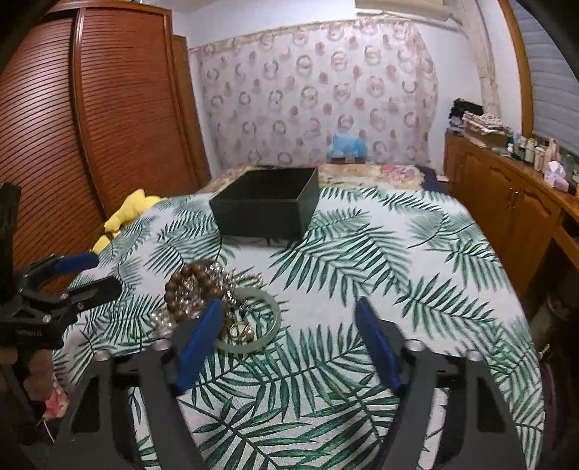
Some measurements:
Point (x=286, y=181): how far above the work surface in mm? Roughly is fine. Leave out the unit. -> 34
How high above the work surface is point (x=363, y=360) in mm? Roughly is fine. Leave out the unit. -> 0
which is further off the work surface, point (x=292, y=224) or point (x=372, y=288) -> point (x=292, y=224)
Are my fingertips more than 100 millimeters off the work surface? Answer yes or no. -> no
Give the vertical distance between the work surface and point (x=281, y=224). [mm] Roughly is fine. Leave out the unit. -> 23
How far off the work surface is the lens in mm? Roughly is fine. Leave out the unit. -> 165
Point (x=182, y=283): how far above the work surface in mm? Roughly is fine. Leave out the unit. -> 22
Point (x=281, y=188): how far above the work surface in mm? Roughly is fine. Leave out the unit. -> 22
